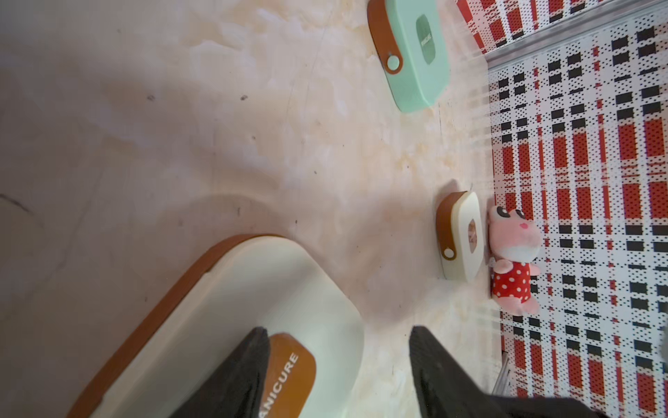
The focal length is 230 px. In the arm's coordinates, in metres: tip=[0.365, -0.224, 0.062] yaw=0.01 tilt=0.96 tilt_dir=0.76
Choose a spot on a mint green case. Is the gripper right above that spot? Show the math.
Mint green case: at (412, 80)
Where the gripper would land: (301, 325)
Error right in the picture ≈ 0.121 m
Error up in the picture ≈ 0.174 m
Picture right, in the arm's axes = (cos(yaw), sin(yaw)) = (cos(0.01), sin(0.01)) = (1.000, 0.010)
Picture up, in the arm's axes = (-sin(yaw), cos(yaw)) = (-0.010, 1.000)
Move = error right × picture right + error up × picture up = 0.121 × (1.000, 0.010) + 0.174 × (-0.010, 1.000) = (0.119, 0.175) m
Target = tip + move = (0.365, -0.224) + (0.119, 0.175) = (0.484, -0.049) m
Distance to move = √(0.119² + 0.175²) = 0.212 m
Lined up (within 0.02 m)? 0.212 ≥ 0.02, so no
